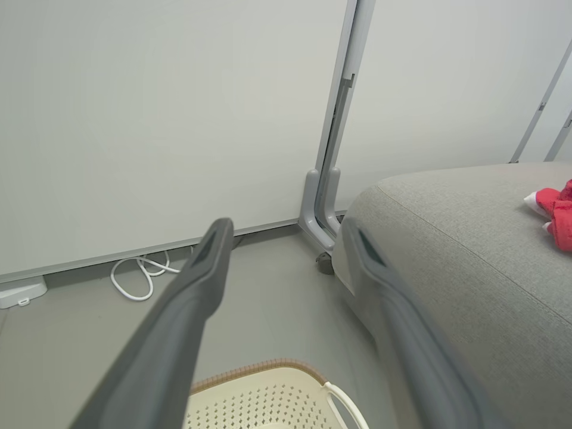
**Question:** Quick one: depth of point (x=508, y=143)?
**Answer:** roughly 49.4 inches

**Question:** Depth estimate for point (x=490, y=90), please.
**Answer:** roughly 39.4 inches

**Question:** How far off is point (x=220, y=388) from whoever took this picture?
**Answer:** roughly 15.7 inches

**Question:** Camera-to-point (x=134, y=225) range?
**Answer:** roughly 26.5 inches

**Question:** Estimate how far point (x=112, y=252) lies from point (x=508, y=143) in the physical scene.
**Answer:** roughly 62.5 inches

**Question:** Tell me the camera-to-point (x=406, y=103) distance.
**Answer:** roughly 33.7 inches

